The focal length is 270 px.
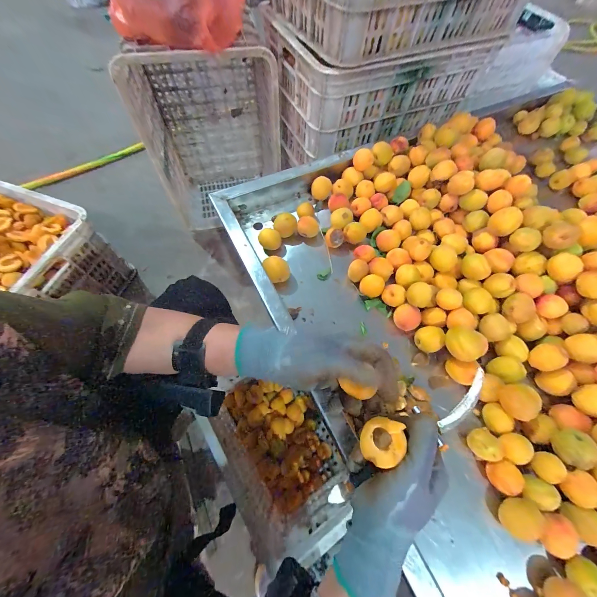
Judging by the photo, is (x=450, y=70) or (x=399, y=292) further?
(x=450, y=70)

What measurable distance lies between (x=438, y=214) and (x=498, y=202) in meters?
0.095

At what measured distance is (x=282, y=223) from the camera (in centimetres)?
48.5

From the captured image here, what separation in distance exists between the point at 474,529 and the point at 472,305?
0.307m

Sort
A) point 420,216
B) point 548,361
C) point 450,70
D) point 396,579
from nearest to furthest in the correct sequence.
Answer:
point 396,579
point 548,361
point 420,216
point 450,70

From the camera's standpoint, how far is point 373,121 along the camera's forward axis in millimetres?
661

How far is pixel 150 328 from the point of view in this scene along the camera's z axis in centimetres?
28.9

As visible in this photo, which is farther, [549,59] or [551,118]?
[549,59]

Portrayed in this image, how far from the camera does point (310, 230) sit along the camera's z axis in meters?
0.506

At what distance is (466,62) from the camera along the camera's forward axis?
64.3 cm

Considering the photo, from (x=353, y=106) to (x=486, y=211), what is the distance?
0.371 meters

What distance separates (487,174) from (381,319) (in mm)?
328

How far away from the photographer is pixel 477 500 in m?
0.361

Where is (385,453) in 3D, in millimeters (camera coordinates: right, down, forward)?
(79, 141, 241)

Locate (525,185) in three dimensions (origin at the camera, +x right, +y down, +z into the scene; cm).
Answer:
(40.0, -19.9, 46.8)

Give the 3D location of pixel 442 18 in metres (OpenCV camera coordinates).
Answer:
(0.295, -0.573, 0.544)

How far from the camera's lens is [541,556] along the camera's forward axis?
315mm

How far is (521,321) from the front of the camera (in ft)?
1.366

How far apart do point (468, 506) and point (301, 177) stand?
1.965 feet

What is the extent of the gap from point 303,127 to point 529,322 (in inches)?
25.60

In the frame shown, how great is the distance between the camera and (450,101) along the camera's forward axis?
0.717 metres

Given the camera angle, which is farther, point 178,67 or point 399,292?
point 178,67

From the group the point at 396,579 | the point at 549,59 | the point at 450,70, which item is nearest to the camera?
the point at 396,579
